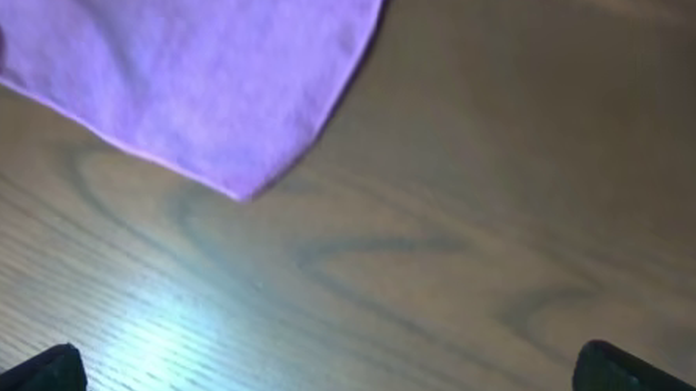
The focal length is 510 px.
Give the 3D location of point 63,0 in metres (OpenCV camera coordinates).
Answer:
(-0.222, -0.152, 0.382)

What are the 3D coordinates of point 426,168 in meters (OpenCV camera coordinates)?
(0.052, -0.018, 0.342)

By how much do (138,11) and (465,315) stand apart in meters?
0.321

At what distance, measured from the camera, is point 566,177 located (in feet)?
1.096

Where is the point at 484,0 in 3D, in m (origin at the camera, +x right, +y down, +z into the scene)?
(0.093, -0.134, 0.354)

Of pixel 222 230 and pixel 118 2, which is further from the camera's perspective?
pixel 118 2

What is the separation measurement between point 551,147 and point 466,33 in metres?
0.096

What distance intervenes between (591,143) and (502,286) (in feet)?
0.361

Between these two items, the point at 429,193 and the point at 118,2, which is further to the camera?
the point at 118,2

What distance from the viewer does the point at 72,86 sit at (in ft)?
1.217

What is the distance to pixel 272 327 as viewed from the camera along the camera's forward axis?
0.336 m

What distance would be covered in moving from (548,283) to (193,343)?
23.6 centimetres

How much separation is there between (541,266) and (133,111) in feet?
0.987

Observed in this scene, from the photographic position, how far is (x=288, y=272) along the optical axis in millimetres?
340

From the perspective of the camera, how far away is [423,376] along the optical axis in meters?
0.325

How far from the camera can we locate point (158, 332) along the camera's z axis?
0.342 metres

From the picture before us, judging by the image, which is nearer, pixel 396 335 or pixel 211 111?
pixel 396 335

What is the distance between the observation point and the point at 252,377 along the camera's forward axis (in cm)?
33.3

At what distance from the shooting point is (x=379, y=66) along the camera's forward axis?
13.94 inches

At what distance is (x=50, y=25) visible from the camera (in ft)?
1.245

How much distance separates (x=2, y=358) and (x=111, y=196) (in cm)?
14.0
